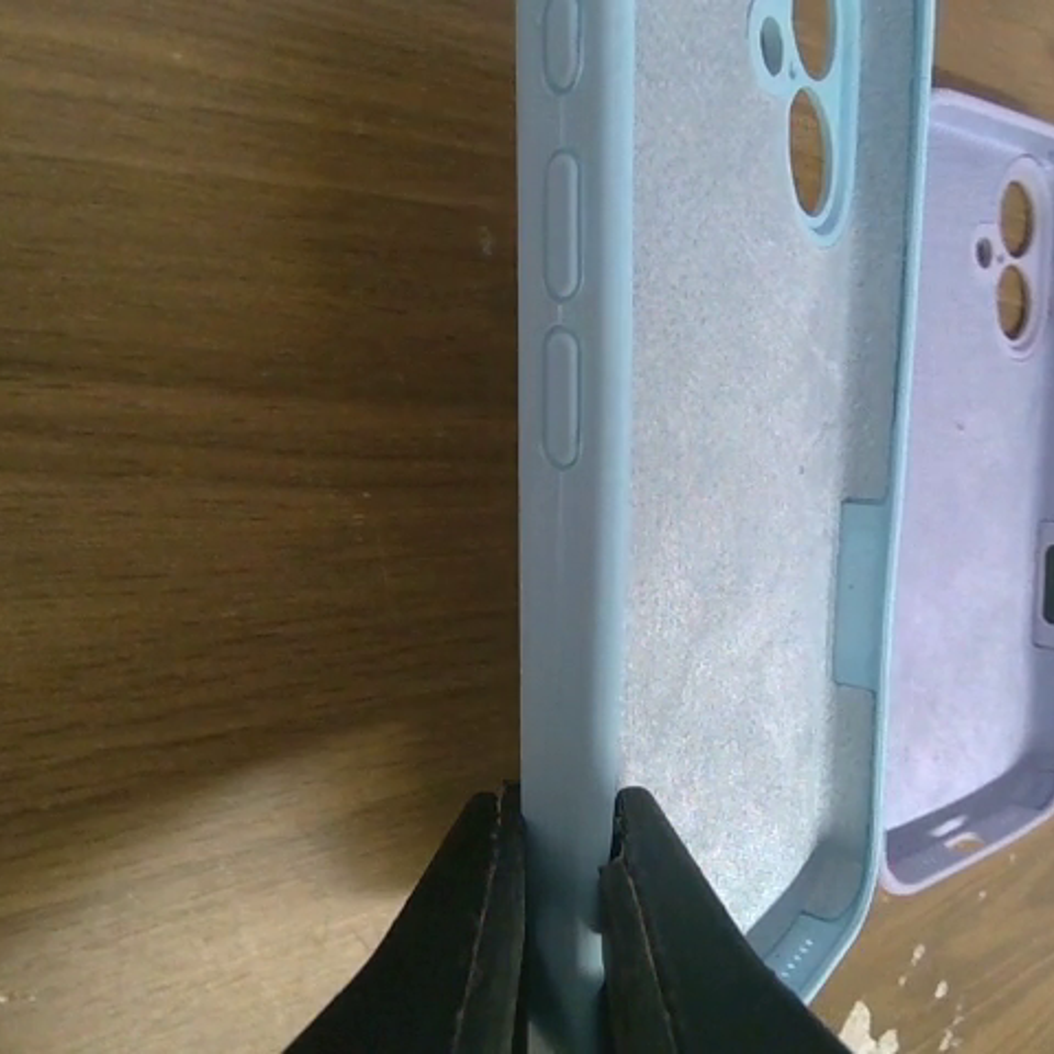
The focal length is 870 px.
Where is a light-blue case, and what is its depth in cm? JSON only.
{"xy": [716, 330], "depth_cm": 10.6}
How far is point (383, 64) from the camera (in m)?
0.102
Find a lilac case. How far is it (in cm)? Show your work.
Location: (984, 604)
Opposite edges: (970, 861), (1014, 112)
Apparent size = sqrt((1014 - 970)**2 + (861 - 112)**2) = 750 px
Actual size ~ 15.1 cm
Distance = focal length * actual size / apparent size = 870 * 15.1 / 750 = 17.5 cm
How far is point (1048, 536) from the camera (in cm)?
19.9
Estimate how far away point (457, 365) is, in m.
0.112
